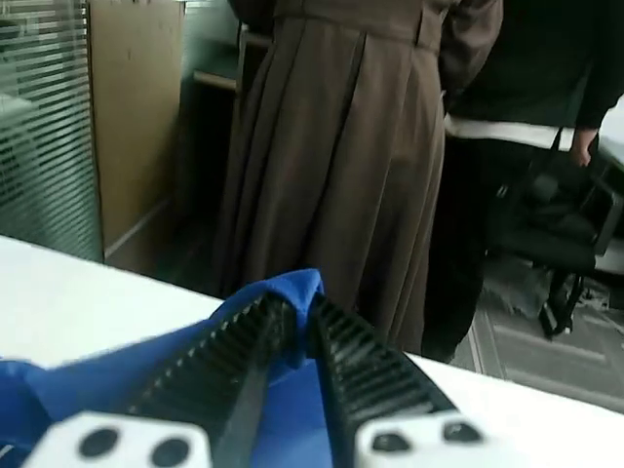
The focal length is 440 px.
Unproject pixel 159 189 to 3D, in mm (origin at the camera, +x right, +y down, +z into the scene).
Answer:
(-655, -181, 1776)

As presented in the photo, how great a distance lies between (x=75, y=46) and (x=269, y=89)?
1.924 ft

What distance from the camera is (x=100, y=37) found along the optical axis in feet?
3.947

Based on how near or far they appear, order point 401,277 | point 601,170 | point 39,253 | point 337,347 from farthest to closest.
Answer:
point 601,170 → point 401,277 → point 39,253 → point 337,347

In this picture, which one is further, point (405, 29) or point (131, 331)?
point (405, 29)

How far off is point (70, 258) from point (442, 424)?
664 millimetres

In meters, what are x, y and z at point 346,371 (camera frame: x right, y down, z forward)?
(0.005, 0.030, 0.098)

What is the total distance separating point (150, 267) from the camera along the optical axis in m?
1.882

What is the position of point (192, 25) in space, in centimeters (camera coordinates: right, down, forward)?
(-60.1, -96.9, 205.2)

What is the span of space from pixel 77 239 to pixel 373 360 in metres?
1.381

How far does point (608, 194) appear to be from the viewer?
1910 millimetres

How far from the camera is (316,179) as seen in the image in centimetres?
93.8

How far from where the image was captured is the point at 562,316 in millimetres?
1931

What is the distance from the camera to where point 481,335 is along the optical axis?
1821 millimetres

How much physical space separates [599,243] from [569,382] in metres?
0.609

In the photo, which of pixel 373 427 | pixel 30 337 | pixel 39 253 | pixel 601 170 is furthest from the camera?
pixel 601 170

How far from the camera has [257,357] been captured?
104 millimetres

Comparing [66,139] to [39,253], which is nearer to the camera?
[39,253]

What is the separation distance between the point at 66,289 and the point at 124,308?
8.3cm

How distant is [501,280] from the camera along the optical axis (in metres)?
2.131

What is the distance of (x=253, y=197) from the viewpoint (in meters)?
0.990

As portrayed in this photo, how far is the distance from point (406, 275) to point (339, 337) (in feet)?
3.125
